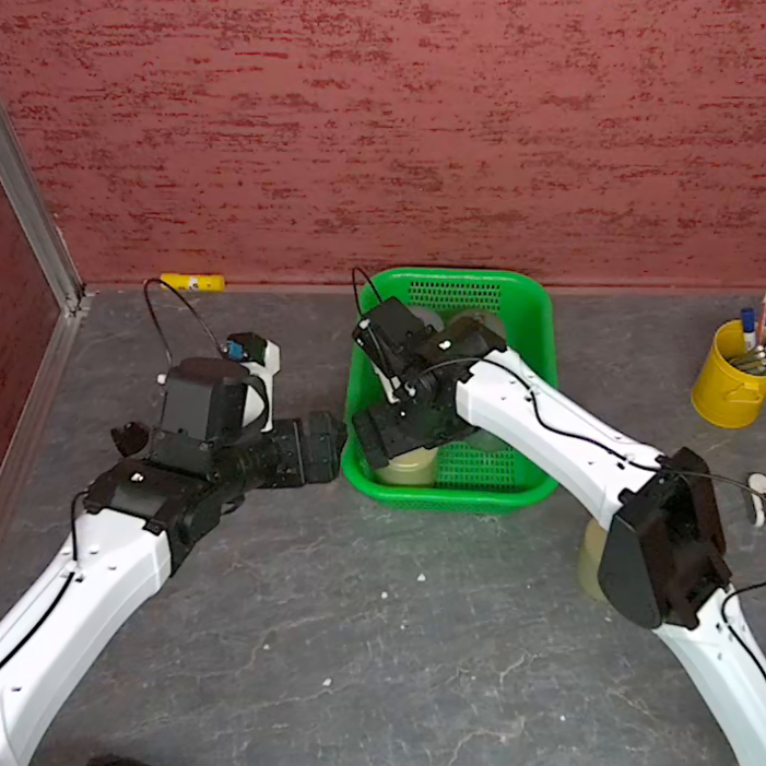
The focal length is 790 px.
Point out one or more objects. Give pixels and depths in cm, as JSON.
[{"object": "bundle of pencils", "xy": [765, 351], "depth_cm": 94.1}, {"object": "yellow metal pencil bucket", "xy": [726, 393], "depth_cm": 101.8}]
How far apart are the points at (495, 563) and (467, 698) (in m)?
0.165
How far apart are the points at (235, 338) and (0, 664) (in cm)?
35.2
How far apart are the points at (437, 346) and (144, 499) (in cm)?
28.0
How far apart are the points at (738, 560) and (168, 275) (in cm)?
91.2
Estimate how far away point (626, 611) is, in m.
0.642
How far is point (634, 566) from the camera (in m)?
0.596
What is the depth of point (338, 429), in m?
0.791
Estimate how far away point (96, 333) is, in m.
1.187
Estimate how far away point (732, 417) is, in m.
1.078
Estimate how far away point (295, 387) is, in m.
1.118
